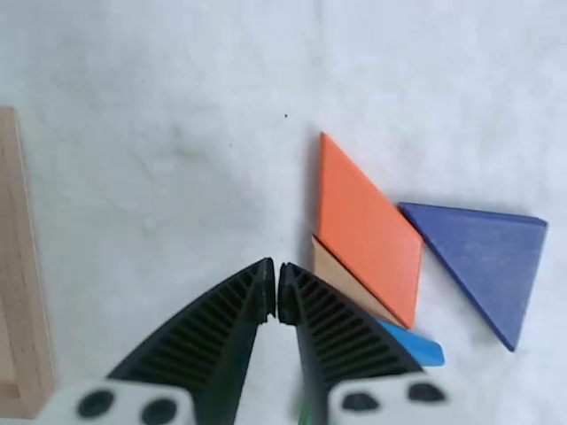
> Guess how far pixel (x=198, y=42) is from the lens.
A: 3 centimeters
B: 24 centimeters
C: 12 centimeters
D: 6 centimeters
C: 12 centimeters
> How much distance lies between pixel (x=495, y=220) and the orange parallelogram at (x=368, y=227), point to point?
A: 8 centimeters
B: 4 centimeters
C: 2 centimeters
B: 4 centimeters
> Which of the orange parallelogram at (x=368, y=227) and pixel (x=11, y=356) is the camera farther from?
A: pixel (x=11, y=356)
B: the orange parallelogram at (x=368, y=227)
A: pixel (x=11, y=356)
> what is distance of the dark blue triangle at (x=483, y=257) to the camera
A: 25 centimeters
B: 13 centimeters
B: 13 centimeters
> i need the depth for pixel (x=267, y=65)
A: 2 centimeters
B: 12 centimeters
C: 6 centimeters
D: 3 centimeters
B: 12 centimeters
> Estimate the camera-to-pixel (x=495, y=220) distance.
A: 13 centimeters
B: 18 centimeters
A: 13 centimeters
